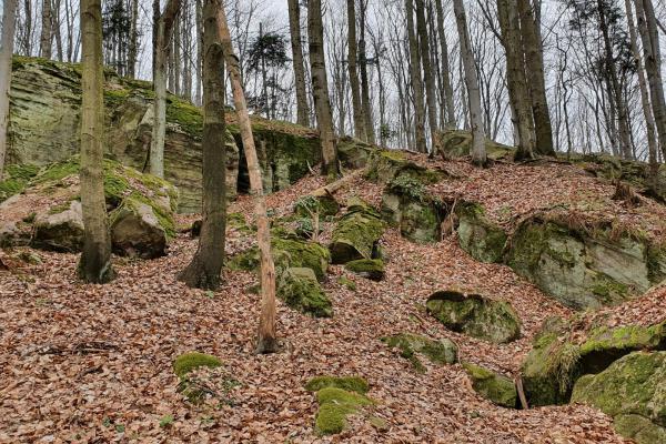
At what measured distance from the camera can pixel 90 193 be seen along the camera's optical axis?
24.1ft

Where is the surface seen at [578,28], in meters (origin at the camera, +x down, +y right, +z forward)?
(-12.11, 15.37, 28.20)

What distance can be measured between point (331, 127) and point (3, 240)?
10575mm

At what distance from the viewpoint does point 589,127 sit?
167 feet

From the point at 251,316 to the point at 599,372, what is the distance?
202 inches

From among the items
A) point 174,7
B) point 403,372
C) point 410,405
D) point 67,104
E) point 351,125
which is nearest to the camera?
point 410,405

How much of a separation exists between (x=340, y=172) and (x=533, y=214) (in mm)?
7379

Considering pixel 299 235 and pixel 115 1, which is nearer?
pixel 299 235

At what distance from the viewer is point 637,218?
11.0 meters

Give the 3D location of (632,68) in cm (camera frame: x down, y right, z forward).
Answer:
(-908, 1766, 2664)

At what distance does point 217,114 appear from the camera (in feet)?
26.3

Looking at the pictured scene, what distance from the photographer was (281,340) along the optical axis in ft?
22.1

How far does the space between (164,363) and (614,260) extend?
384 inches

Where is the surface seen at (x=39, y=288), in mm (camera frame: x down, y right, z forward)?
(1027, -4566, 7016)

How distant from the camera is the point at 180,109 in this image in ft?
54.9

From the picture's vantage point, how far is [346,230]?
1145 cm

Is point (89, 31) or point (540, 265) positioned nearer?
point (89, 31)

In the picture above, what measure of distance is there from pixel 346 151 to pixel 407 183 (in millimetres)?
5317

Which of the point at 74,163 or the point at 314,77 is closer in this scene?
the point at 74,163

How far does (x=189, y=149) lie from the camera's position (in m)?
15.9

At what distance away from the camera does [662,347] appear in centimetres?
554

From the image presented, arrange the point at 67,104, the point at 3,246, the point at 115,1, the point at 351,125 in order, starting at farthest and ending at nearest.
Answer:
the point at 351,125 > the point at 115,1 > the point at 67,104 > the point at 3,246

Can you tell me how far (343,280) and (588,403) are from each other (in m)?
5.05
